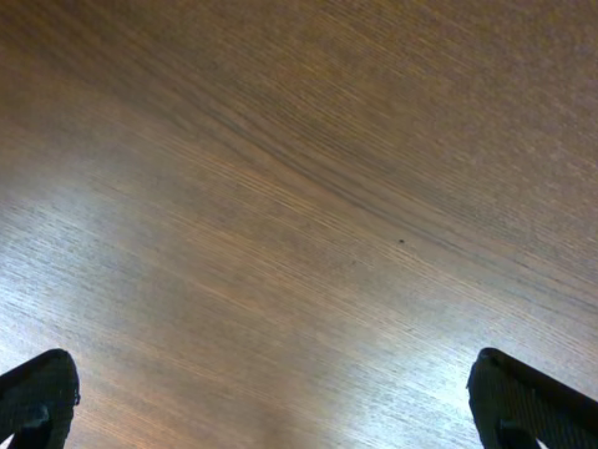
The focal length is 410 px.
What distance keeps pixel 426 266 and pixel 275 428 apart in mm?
188

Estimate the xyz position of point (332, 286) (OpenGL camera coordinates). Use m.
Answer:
(0.023, -0.044, -0.293)

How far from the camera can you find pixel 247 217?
27.8 cm

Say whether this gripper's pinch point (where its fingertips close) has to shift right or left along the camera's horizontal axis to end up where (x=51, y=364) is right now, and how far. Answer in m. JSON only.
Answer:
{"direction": "left", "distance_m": 0.046}

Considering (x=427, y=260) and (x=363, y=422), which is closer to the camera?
(x=427, y=260)

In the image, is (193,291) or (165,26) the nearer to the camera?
(165,26)

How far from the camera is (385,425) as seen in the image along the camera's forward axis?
333mm

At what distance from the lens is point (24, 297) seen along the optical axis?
311mm

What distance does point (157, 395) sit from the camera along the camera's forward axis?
33.7cm

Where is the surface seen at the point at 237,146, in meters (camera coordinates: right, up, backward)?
(-0.041, 0.051, -0.262)

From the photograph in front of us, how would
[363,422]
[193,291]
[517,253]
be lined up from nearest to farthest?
[517,253] < [193,291] < [363,422]

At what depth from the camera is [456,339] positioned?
0.30 m

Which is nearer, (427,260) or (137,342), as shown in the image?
(427,260)

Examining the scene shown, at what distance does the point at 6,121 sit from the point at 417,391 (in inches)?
14.11

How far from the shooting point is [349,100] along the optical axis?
9.82 inches

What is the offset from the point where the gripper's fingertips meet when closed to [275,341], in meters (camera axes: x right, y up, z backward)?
(-0.012, -0.056, -0.216)

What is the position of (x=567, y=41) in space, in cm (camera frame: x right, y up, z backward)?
(15.1, 10.3, -23.4)

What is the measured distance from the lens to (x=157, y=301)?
0.30 meters

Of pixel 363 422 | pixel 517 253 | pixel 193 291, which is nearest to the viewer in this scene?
pixel 517 253

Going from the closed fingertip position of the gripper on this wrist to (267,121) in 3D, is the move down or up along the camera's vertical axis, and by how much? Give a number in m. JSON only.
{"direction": "up", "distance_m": 0.099}

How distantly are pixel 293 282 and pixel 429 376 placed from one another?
13.0 centimetres

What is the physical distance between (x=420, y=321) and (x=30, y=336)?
1.030 feet

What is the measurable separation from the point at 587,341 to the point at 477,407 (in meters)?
0.26

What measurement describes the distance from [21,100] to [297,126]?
18.5 cm

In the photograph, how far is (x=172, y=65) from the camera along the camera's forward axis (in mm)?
247

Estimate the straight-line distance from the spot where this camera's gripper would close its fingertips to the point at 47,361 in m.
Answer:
0.05

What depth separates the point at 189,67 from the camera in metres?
0.25
